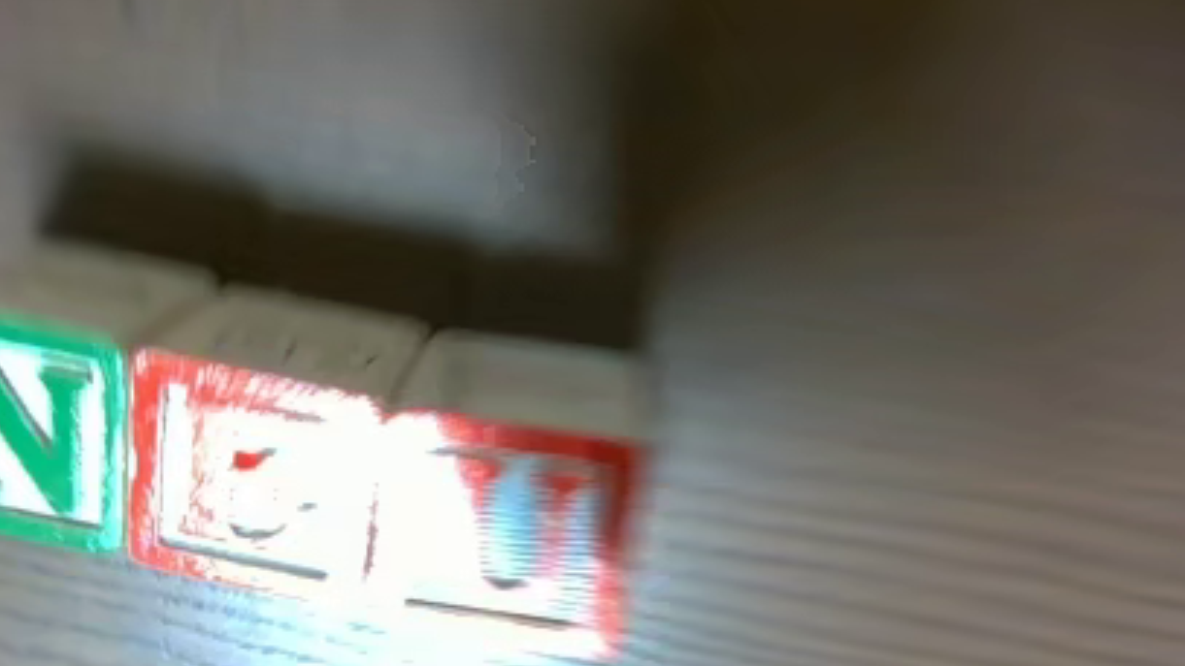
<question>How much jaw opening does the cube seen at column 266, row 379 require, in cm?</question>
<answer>3.0</answer>
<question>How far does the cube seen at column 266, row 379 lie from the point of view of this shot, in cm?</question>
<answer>10.9</answer>
